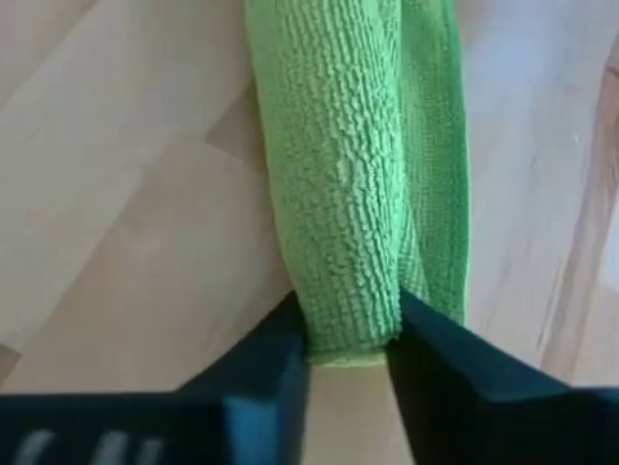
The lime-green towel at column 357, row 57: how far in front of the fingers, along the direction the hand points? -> Around 17 mm.
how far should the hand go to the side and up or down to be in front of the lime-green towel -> 1 mm to the right, 60 mm up.
